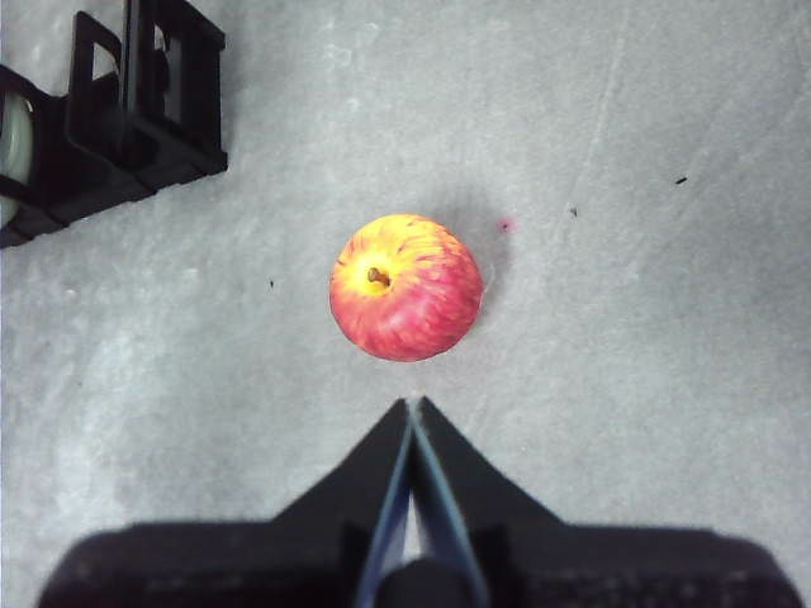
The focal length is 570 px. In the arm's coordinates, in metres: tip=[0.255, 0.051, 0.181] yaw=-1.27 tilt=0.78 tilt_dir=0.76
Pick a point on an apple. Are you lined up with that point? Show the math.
Apple: pixel (407, 286)
Where the gripper would land if lowered straight down: (553, 454)
Offset right in the image ≈ -0.050 m
Offset up in the image ≈ 0.072 m
Image right, in the arm's axes = (cos(yaw), sin(yaw)) = (cos(-1.27), sin(-1.27)) = (0.296, -0.955)
Image up, in the arm's axes = (-sin(yaw), cos(yaw)) = (0.955, 0.296)
Move = offset right · image right + offset up · image up = -0.050 · (0.296, -0.955) + 0.072 · (0.955, 0.296) = (0.054, 0.069) m
Goal = tip + move = (0.255, 0.051) + (0.054, 0.069) = (0.309, 0.120) m
Length of the move = √(0.054² + 0.069²) = 0.088 m
Lined up (within 0.02 m)? 0.088 ≥ 0.02, so no
